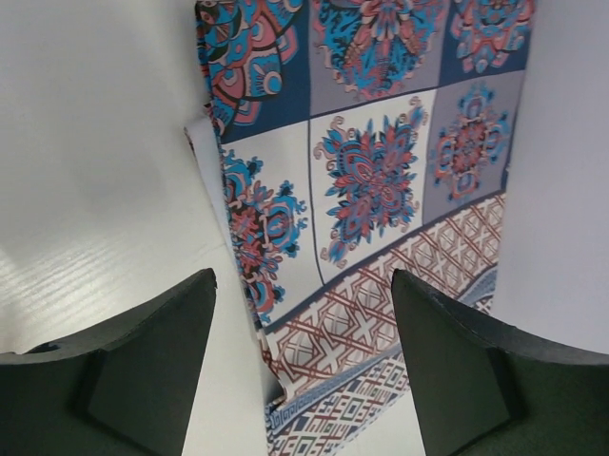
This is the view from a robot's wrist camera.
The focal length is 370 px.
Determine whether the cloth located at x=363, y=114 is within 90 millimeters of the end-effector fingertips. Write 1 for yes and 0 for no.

0

